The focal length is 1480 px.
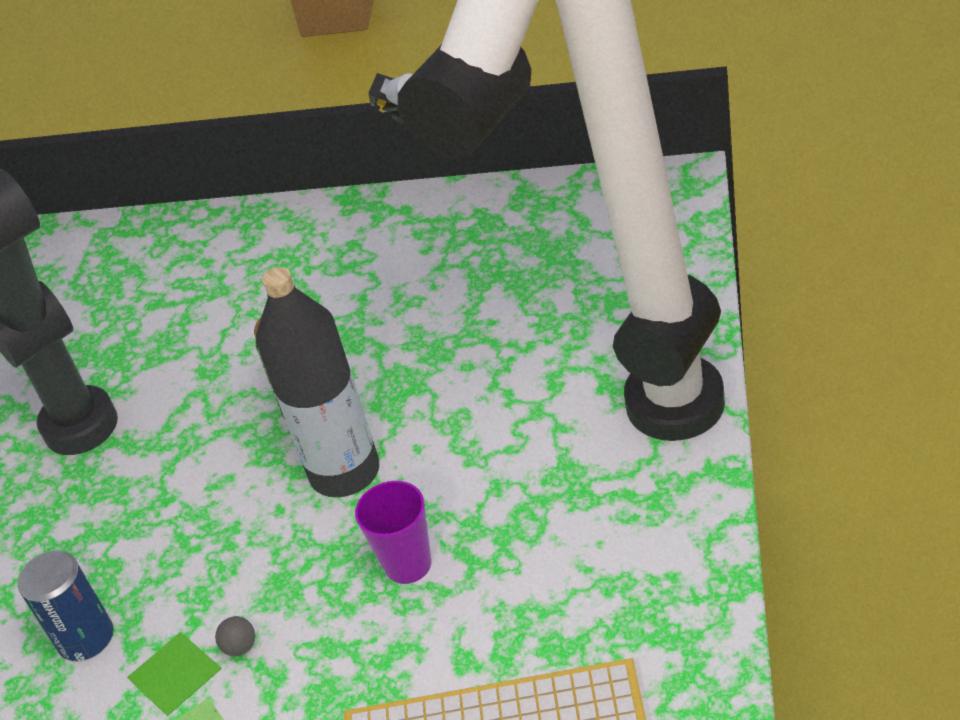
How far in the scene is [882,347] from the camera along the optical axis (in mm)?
2796

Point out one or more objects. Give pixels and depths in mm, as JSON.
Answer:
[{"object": "cup", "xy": [391, 516], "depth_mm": 1633}, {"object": "bottle", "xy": [315, 389], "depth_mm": 1611}]

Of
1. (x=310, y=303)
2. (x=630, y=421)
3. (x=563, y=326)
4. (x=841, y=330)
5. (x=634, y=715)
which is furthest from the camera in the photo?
(x=841, y=330)

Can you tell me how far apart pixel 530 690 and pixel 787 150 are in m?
2.039

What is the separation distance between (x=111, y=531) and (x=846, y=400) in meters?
1.475

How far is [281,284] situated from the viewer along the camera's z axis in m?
1.541

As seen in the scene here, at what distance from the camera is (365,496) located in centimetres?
159.8

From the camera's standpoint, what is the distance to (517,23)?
132.1 centimetres

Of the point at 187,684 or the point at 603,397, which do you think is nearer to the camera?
the point at 187,684

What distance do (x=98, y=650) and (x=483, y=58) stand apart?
2.575ft

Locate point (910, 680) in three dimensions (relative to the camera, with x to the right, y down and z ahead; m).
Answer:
(0.668, 0.497, 2.293)

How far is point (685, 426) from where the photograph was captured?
5.546ft

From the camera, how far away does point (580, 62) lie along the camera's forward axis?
1.407m

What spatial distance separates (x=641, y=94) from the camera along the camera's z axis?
143.5 centimetres

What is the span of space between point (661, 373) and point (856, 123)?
6.044ft

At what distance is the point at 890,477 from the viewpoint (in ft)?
8.453

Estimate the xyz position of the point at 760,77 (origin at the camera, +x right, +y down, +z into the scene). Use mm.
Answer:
(658, -663, 3465)

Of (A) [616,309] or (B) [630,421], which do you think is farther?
(A) [616,309]
